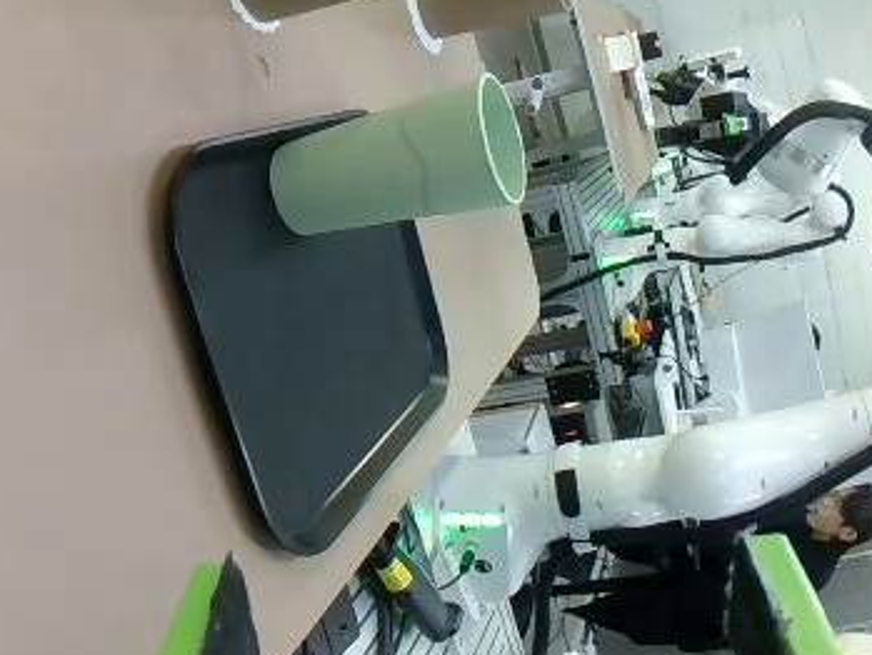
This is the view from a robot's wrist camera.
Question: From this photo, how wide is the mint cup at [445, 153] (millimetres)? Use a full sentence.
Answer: The mint cup at [445, 153] measures 70 mm across.

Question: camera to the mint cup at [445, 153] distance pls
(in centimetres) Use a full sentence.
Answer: The range from the camera to the mint cup at [445, 153] is 54.8 cm.

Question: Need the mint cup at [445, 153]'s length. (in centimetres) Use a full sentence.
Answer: The object referred to as the mint cup at [445, 153] is roughly 17.2 cm long.

